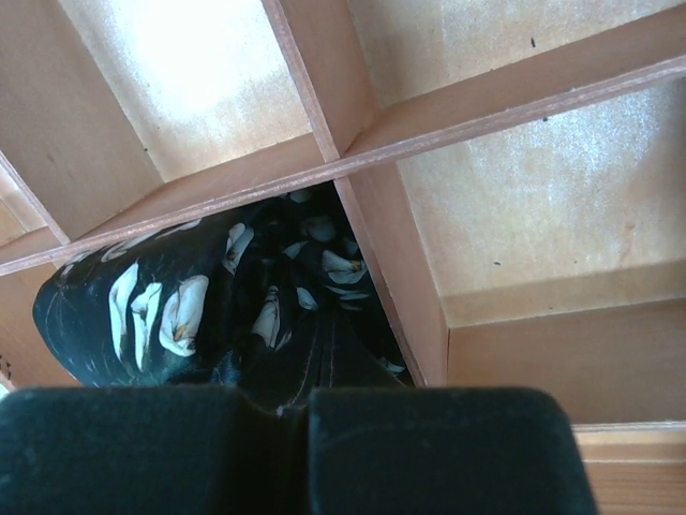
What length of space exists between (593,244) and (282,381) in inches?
4.07

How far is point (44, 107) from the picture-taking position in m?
0.111

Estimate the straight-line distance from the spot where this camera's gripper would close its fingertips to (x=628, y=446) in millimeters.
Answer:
135

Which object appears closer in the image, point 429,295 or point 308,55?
point 308,55

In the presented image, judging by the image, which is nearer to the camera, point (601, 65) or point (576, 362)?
point (601, 65)

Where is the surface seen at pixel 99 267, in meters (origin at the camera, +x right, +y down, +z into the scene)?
(-0.058, 0.002, 0.098)

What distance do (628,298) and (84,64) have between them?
0.187 metres

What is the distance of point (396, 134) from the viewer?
0.276ft

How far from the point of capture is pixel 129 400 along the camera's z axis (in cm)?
3.3

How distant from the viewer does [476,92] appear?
0.092 meters

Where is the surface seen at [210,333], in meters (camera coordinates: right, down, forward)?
(-0.027, 0.015, 0.085)

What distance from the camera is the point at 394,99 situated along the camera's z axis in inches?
4.68

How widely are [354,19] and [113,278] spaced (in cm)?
8.8

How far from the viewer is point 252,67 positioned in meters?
0.124

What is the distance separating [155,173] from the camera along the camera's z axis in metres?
0.150

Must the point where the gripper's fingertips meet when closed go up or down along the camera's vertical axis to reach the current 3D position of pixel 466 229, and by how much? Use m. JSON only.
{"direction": "up", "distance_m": 0.030}

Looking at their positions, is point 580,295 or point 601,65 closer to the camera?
point 601,65

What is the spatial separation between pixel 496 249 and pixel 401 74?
2.46 inches

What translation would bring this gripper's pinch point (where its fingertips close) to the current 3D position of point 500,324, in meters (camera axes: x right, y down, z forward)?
(0.061, 0.004, 0.002)

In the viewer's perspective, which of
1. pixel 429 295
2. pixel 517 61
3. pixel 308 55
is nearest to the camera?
pixel 308 55

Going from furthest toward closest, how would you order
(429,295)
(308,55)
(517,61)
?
1. (429,295)
2. (517,61)
3. (308,55)

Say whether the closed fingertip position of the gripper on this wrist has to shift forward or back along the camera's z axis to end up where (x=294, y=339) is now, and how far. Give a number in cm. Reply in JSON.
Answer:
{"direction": "back", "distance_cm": 4.2}

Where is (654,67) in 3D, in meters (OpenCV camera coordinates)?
(0.049, -0.031, 0.066)

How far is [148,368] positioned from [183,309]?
0.048 feet

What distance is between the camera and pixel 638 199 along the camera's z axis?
0.118 metres

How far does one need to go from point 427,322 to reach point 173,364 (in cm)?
7.1

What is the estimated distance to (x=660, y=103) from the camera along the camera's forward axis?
10.4 centimetres
